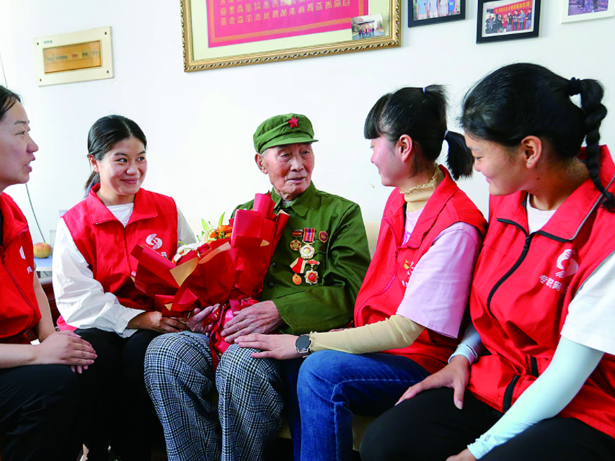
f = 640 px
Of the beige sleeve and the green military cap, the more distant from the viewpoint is the green military cap.
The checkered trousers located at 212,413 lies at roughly 6.0 feet from the camera.
